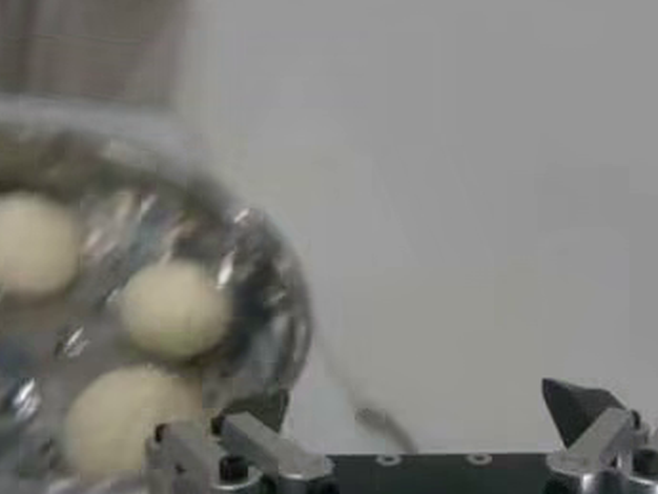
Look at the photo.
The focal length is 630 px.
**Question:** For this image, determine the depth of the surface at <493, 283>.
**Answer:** Roughly 51.7 cm from the viewpoint.

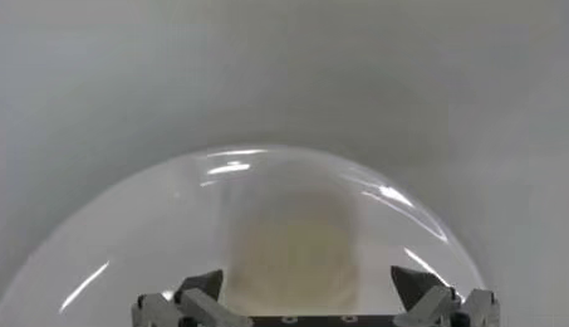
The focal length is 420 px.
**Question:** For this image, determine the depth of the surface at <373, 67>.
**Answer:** Roughly 27.2 cm from the viewpoint.

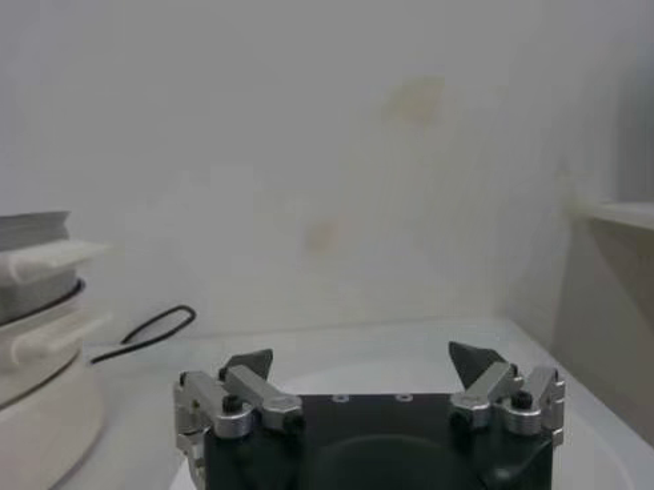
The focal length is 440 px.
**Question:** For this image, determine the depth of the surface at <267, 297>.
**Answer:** Roughly 66.9 cm from the viewpoint.

